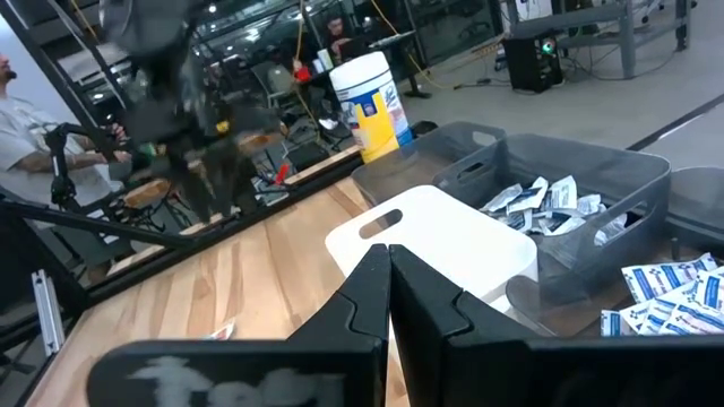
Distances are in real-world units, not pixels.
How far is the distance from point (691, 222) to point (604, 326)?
0.11 m

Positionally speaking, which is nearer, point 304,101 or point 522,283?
point 522,283

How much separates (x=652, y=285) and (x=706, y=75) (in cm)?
311.0

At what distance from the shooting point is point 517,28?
3.38m

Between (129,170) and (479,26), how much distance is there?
196.52 inches

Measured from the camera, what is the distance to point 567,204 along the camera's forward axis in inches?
14.44

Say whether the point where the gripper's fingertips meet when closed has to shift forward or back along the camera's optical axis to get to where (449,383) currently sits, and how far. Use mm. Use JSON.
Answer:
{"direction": "back", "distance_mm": 50}

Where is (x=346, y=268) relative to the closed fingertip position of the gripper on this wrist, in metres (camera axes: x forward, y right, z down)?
(0.274, -0.025, 0.051)

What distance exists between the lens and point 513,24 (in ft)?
11.42

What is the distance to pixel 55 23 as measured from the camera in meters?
3.30

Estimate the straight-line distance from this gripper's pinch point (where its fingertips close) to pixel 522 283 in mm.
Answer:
185

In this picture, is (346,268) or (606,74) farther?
(606,74)

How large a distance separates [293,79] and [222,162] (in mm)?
3956

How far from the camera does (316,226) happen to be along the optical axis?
636mm

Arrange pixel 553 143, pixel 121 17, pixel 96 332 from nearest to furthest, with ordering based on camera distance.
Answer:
pixel 121 17 → pixel 553 143 → pixel 96 332

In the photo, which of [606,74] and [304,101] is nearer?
[606,74]

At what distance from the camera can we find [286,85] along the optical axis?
13.436ft

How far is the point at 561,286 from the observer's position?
292 mm

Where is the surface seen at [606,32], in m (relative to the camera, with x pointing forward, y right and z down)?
(3.008, 2.033, -1.397)

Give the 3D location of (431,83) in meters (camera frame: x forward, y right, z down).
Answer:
(4.668, 0.901, -1.501)

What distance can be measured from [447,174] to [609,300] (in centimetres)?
21.3

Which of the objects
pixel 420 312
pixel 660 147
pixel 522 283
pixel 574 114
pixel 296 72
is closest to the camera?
pixel 420 312

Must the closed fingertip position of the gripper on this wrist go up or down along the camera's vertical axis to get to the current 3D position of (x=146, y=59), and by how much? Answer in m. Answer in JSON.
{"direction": "up", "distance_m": 0.147}

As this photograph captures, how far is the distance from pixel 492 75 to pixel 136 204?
12.299 feet

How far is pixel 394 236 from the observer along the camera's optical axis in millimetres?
434

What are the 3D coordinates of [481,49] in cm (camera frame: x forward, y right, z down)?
(466.7, 153.7, -193.8)

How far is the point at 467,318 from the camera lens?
0.06 meters
